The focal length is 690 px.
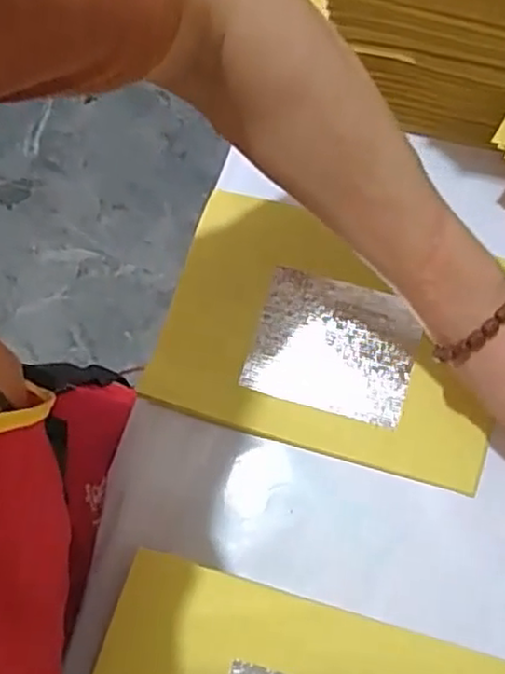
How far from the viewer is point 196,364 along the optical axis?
46.3 centimetres

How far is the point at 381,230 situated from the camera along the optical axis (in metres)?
0.34

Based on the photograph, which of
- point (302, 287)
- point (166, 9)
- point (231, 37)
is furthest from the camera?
point (302, 287)

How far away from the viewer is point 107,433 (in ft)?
1.57

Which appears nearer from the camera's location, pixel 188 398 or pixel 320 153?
pixel 320 153

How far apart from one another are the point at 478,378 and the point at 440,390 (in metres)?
0.07

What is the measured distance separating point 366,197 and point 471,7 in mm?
146

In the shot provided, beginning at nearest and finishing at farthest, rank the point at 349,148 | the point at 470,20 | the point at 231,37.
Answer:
1. the point at 231,37
2. the point at 349,148
3. the point at 470,20

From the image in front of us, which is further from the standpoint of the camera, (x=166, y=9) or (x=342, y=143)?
(x=342, y=143)

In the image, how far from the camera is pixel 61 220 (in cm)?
156.7

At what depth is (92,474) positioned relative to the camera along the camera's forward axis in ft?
1.47

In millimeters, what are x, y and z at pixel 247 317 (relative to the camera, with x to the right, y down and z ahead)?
(-3, -11, 471)

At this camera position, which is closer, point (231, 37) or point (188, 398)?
point (231, 37)

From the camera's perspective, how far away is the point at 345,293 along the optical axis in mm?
470

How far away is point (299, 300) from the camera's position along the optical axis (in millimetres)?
473

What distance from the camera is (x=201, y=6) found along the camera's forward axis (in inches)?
11.20

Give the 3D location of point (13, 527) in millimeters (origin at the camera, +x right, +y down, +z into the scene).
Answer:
(-87, 71, 256)

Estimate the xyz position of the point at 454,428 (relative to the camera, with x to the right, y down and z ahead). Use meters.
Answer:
(0.131, 0.059, 0.433)

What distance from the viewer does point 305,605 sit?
362 millimetres

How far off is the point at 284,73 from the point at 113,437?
0.27 metres

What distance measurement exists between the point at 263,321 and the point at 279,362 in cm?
3.1

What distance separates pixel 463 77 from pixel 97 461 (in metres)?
0.34

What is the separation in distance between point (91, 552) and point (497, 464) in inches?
10.33
